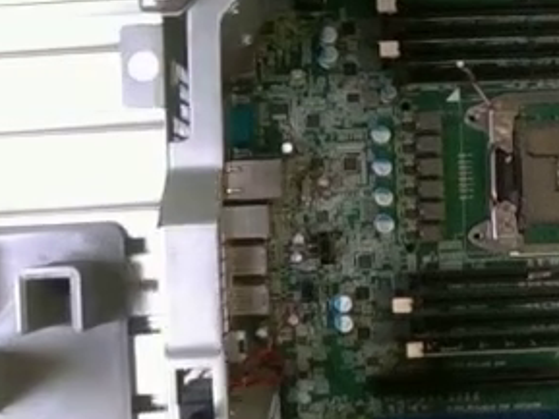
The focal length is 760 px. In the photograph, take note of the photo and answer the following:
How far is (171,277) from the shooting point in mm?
208

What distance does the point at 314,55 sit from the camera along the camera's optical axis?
1.196 ft

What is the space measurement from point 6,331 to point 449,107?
0.787 ft

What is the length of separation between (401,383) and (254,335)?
7.4 centimetres

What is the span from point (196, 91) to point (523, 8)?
0.203m

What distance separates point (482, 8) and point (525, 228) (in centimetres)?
10.6

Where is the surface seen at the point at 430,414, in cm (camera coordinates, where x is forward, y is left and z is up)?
(35.7, -7.2, -9.8)

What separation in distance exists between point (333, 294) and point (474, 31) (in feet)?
0.463

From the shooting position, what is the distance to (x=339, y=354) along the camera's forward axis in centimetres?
36.0

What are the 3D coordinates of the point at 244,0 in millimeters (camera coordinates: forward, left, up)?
(241, 10, 65)

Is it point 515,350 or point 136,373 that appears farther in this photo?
point 136,373

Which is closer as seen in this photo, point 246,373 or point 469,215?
point 246,373

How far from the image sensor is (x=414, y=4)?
361mm

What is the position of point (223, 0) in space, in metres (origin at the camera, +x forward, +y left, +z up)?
(0.226, 0.016, 0.061)

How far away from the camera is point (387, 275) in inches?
14.15

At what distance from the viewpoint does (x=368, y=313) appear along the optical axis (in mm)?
359

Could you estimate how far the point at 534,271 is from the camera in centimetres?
35.4

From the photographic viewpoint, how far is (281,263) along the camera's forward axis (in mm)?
359

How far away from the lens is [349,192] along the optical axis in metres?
0.362

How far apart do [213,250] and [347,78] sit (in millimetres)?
179
